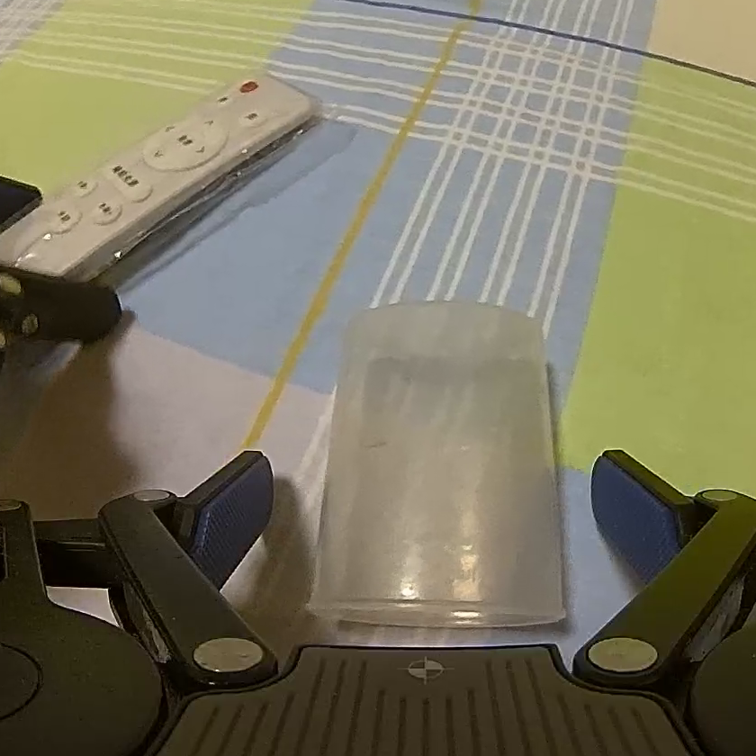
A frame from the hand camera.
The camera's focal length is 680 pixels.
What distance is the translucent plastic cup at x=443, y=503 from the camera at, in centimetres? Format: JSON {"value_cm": 12.5}
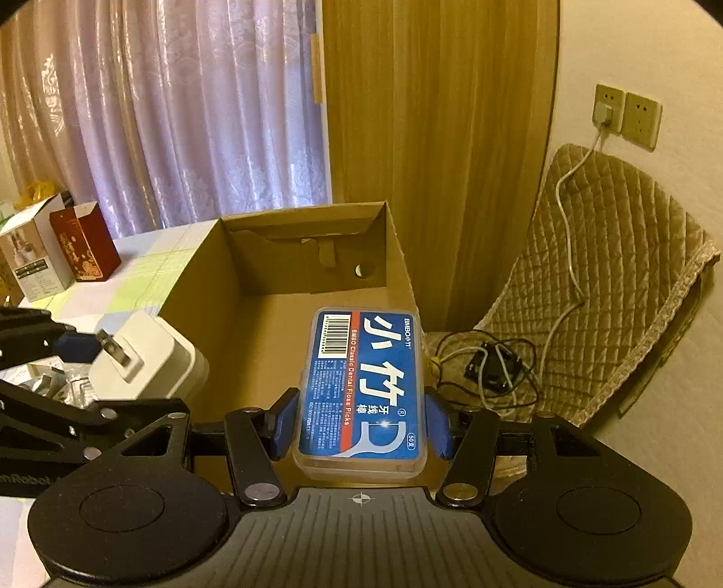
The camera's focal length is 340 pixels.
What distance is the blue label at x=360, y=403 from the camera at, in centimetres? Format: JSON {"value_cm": 12.4}
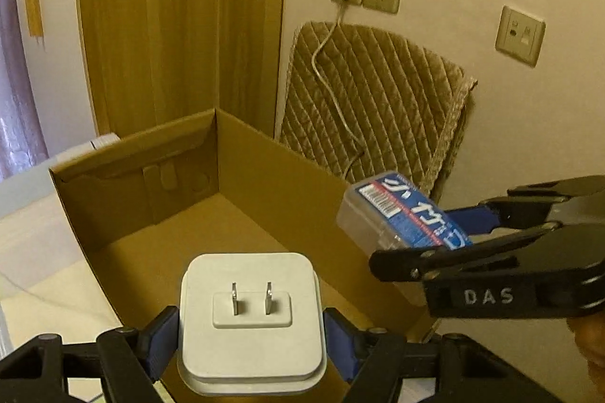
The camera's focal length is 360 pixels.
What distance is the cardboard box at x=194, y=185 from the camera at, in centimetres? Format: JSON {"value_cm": 45.3}
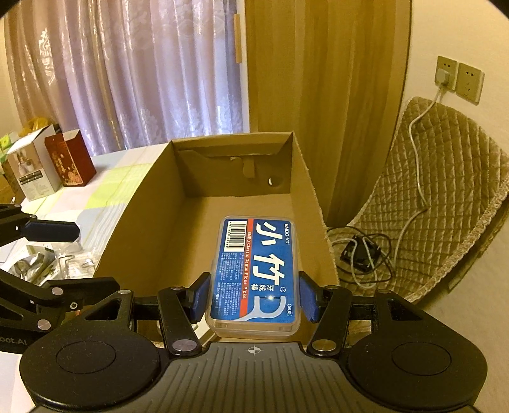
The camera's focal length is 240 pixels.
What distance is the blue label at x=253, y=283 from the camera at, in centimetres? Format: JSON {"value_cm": 12.3}
